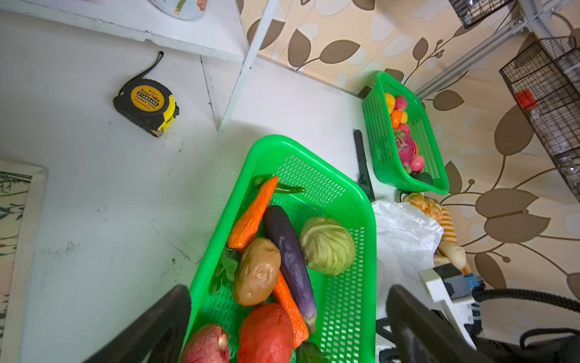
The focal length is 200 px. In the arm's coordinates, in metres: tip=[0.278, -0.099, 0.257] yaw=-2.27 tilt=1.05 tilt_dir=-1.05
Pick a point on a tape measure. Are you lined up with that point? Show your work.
Tape measure: pixel (143, 102)
Spot straight below the gripper: (195, 298)
Offset right in the image ≈ -0.126 m
Offset up in the image ≈ 0.237 m
Image right, in the arm's axes = (cos(yaw), sin(yaw)) = (cos(-2.27), sin(-2.27)) = (-0.644, -0.765)
Image up, in the arm's axes = (-sin(yaw), cos(yaw)) = (0.765, -0.644)
Move = offset right × image right + offset up × image up = -0.126 × (-0.644, -0.765) + 0.237 × (0.765, -0.644) = (0.262, -0.056) m
New position = tip + move = (0.278, -0.099) + (0.262, -0.056) = (0.540, -0.155) m
Distance to move = √(0.262² + (-0.056)²) = 0.268 m
Lined up (within 0.02 m)? 0.268 ≥ 0.02, so no
